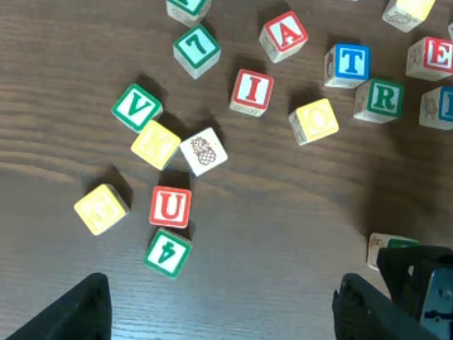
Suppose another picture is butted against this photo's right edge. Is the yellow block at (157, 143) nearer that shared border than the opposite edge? No
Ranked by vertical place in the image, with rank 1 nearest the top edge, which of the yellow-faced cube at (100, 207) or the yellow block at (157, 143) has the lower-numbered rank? The yellow block
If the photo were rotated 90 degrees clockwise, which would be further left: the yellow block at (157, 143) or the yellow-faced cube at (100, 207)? The yellow-faced cube
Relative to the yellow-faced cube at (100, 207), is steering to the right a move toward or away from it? Away from
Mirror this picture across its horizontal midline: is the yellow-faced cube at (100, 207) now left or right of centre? Left
